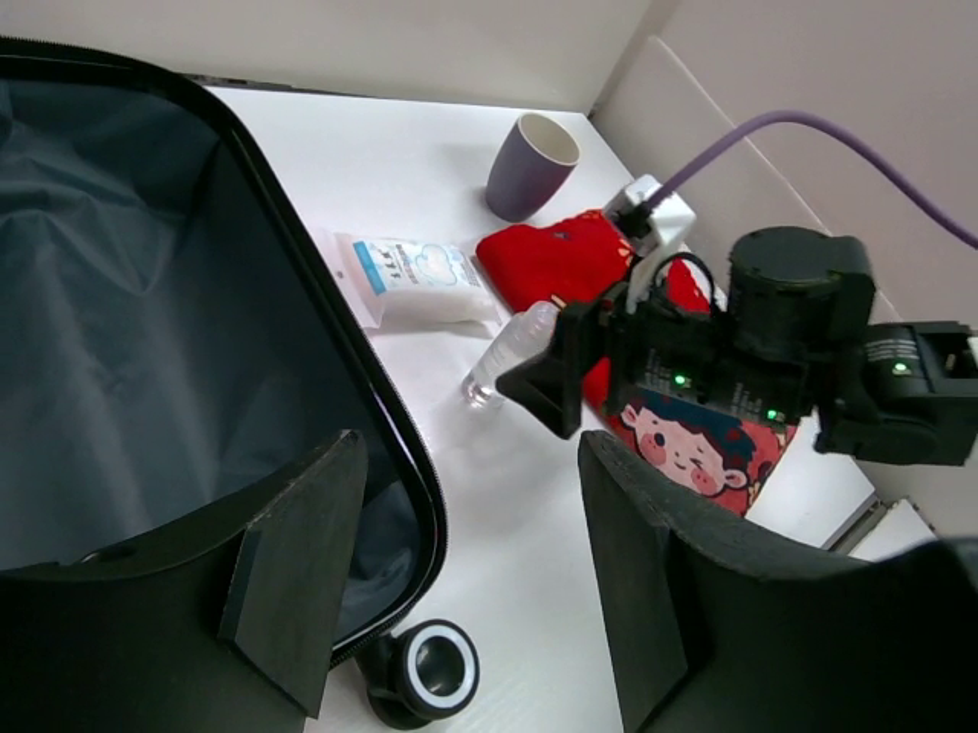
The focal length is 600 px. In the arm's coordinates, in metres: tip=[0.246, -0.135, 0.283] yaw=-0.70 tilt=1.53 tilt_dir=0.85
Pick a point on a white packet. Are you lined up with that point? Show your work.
White packet: pixel (408, 281)
Spot straight below the gripper: (273, 654)
Error right in the picture ≈ 0.049 m
Error up in the picture ≈ 0.302 m
Picture right, in the arm's axes = (cos(yaw), sin(yaw)) = (cos(-0.70), sin(-0.70)) = (0.765, -0.644)
Picture up, in the arm's axes = (-sin(yaw), cos(yaw)) = (0.644, 0.765)
Move = error right · picture right + error up · picture up = 0.049 · (0.765, -0.644) + 0.302 · (0.644, 0.765) = (0.232, 0.199) m
New position = tip + move = (0.246, -0.135) + (0.232, 0.199) = (0.478, 0.064) m
Length of the move = √(0.232² + 0.199²) = 0.306 m
Lined up (within 0.02 m)? 0.306 ≥ 0.02, so no
